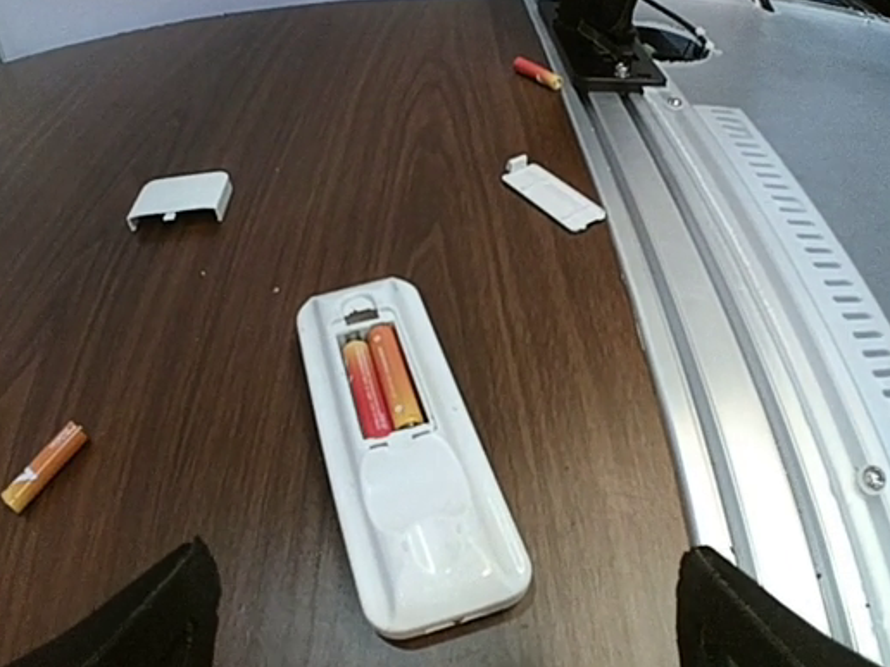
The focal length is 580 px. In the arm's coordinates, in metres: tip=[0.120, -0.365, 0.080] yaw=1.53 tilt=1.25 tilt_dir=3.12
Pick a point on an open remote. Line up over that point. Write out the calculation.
Open remote: pixel (409, 535)
Going straight down, the gripper lands at: (461, 655)
Gap right in the picture ≈ -0.013 m
Gap up in the picture ≈ 0.030 m
Picture right, in the arm's axes = (cos(yaw), sin(yaw)) = (cos(1.53), sin(1.53)) = (0.041, 0.999)
Picture up, in the arm's axes = (-sin(yaw), cos(yaw)) = (-0.999, 0.041)
Move = gap right × picture right + gap up × picture up = -0.013 × (0.041, 0.999) + 0.030 × (-0.999, 0.041) = (-0.031, -0.012) m
Goal = tip + move = (0.120, -0.365) + (-0.031, -0.012) = (0.089, -0.377) m
Length of the move = √((-0.031)² + (-0.012)²) = 0.033 m
Lined up to begin with (within 0.02 m)? 0.033 ≥ 0.02, so no
